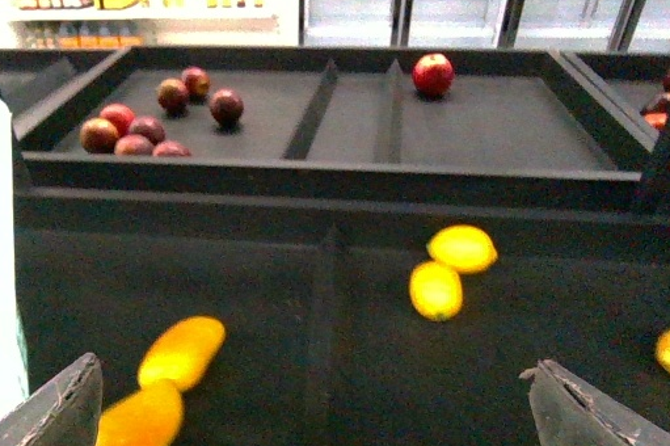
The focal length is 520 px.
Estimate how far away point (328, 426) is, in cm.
55.3
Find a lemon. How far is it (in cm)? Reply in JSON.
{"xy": [463, 247], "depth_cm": 73.5}
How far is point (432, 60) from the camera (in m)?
1.288
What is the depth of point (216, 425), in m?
0.556
